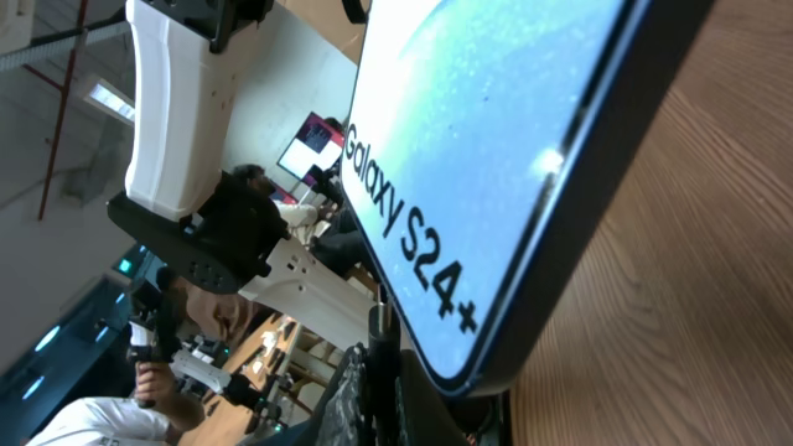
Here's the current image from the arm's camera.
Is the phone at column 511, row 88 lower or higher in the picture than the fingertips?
Higher.
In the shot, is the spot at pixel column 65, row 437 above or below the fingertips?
Below.
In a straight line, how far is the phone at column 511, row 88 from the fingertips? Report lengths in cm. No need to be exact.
About 7 cm.
